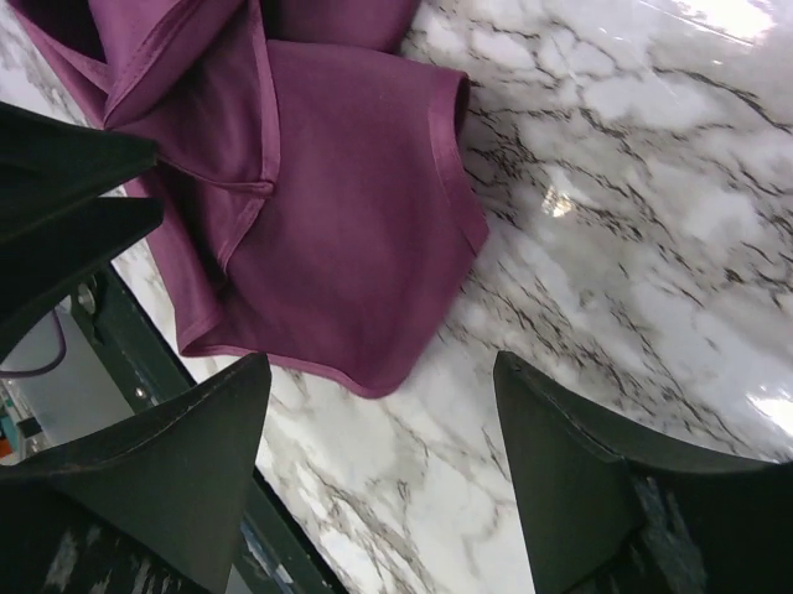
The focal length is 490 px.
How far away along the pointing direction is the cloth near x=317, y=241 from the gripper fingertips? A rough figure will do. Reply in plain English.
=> The axial distance from the jaws to the cloth near x=317, y=241 is 3 inches.
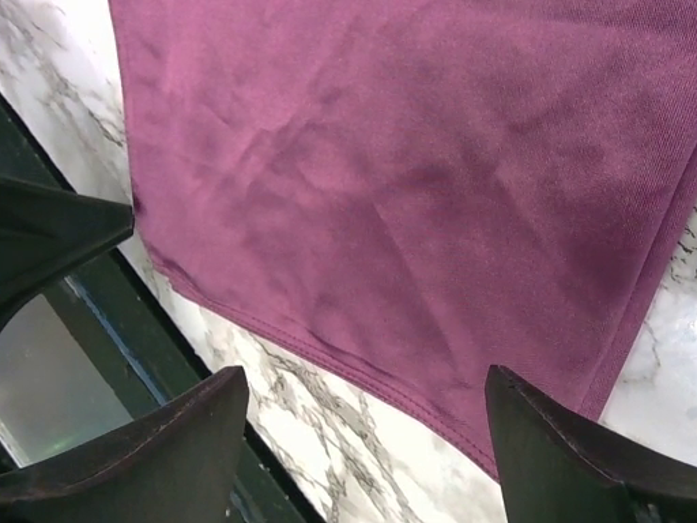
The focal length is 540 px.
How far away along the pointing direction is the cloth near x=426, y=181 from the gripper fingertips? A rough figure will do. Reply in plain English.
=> The axial distance from the jaws to the cloth near x=426, y=181 is 3 inches.
